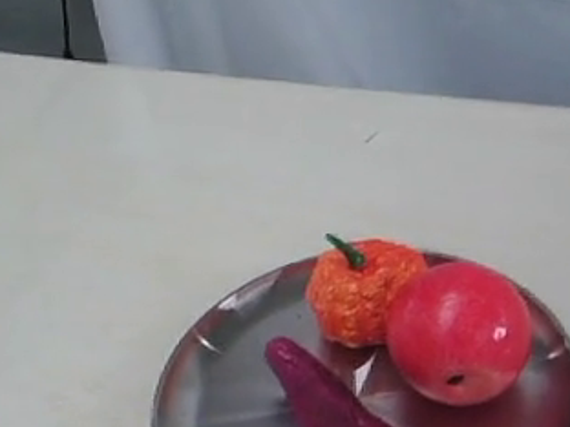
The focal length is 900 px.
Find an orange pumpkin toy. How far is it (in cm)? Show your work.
Pixel: (353, 285)
Opposite edges: (337, 342), (383, 239)
Apparent size = √((383 − 337)² + (342 − 239)²) = 113 px
True size ≈ 7.6 cm
Distance from the camera = focal length × true size / apparent size = 900 × 7.6 / 113 = 60.5 cm
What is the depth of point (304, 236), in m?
0.706
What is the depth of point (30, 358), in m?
0.674
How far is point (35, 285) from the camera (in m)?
0.741
